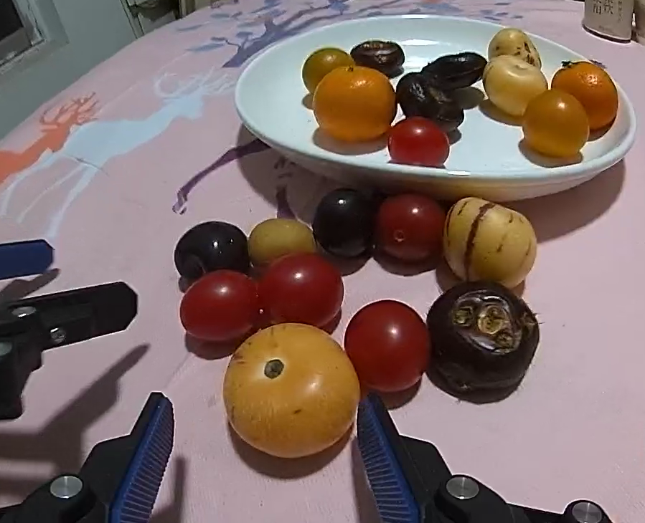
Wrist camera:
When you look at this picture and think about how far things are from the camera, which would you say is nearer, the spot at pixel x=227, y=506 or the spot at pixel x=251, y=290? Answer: The spot at pixel x=227, y=506
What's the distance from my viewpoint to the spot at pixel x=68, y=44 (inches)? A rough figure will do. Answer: About 46 in
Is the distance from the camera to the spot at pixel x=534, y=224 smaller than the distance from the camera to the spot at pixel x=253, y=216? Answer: Yes
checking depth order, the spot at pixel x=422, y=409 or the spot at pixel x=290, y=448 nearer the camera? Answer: The spot at pixel x=290, y=448
